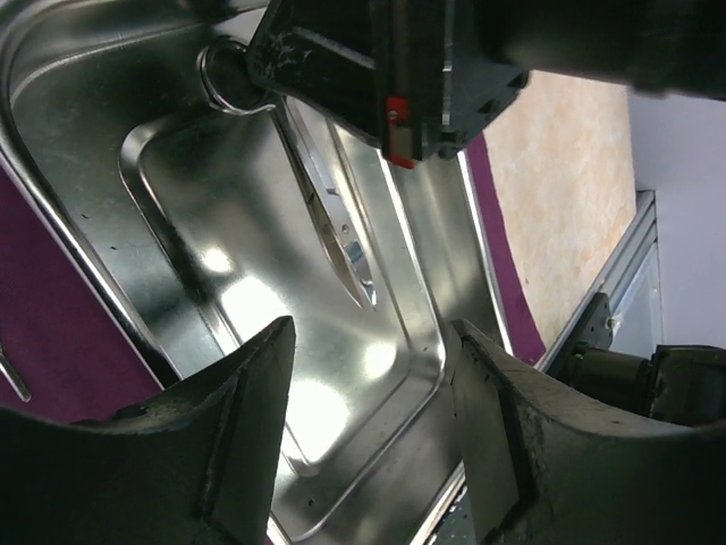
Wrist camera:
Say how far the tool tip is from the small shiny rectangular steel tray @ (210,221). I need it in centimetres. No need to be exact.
8
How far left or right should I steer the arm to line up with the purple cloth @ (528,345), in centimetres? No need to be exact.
right by 13
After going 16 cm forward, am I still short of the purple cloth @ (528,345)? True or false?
false
